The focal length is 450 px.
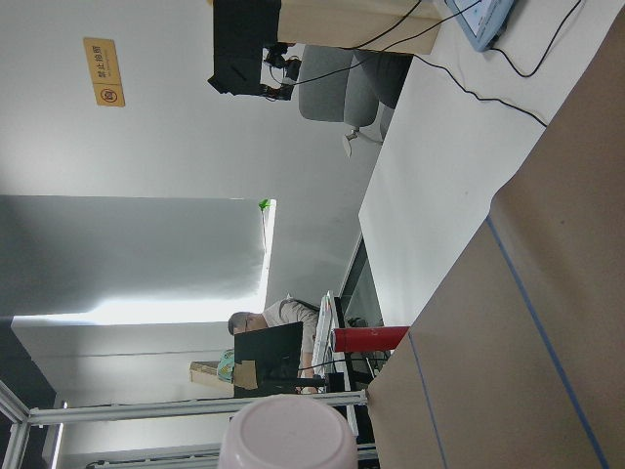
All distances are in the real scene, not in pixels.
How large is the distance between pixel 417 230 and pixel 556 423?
0.701m

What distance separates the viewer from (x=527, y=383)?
63.2 centimetres

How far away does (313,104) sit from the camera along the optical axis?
7.642 ft

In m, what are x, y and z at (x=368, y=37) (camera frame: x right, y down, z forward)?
(0.135, -0.480, 1.108)

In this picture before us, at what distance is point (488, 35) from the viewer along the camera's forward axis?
0.859 meters

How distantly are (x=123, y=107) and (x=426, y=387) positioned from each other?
2.384m

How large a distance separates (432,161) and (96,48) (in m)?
2.017

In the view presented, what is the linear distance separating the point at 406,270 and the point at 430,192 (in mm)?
256

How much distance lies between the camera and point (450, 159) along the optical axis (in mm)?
1058

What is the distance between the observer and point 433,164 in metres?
1.142

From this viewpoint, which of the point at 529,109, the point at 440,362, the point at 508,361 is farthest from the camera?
the point at 440,362

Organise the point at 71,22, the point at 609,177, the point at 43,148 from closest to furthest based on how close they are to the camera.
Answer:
the point at 609,177 → the point at 71,22 → the point at 43,148

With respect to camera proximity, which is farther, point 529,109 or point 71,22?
point 71,22

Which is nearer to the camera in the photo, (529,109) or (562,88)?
(562,88)

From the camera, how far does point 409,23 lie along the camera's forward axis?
1092 mm

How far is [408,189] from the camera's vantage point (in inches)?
50.83

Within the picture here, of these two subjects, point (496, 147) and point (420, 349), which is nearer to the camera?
point (496, 147)

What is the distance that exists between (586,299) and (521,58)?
48.3 cm

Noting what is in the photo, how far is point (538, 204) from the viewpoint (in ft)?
1.995

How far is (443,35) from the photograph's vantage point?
109.2 centimetres

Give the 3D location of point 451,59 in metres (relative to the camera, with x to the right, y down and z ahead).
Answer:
(0.322, -0.406, 1.055)

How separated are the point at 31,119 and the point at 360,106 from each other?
1888mm

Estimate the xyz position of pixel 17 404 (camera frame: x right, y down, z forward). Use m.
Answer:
(-0.736, 0.425, 1.115)
